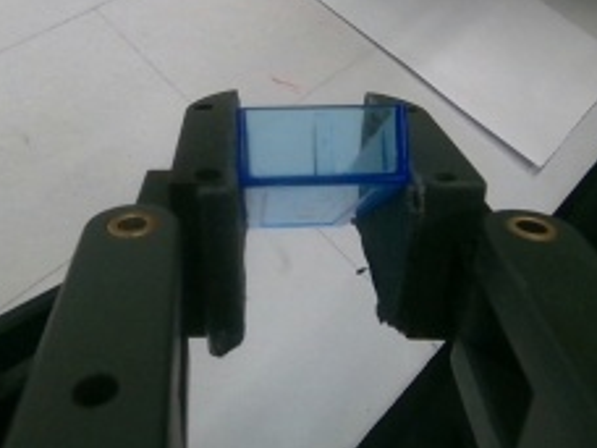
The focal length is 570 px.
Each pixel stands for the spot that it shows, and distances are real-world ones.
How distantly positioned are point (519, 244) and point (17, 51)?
214 millimetres

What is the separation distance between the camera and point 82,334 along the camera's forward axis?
0.198 feet

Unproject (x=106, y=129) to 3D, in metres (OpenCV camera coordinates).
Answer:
(-0.075, -0.036, 0.214)

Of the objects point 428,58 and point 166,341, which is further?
point 428,58

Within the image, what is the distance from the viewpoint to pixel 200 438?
0.173 metres

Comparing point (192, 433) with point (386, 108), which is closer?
point (386, 108)

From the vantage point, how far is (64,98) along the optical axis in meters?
0.216

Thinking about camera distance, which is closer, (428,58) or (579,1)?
(428,58)

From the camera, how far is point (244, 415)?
0.591 ft

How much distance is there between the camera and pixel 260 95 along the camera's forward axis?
24.0 cm

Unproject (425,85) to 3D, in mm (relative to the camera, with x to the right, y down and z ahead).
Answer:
(58, -65, 265)

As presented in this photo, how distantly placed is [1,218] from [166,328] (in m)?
0.154

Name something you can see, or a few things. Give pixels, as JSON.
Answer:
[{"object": "clear blue plastic cap", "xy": [318, 155]}]

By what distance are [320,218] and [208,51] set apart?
5.97 inches

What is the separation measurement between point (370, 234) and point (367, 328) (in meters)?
0.098

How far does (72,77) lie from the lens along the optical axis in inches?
8.71

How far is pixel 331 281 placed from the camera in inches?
8.20

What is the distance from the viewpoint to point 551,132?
26.8cm
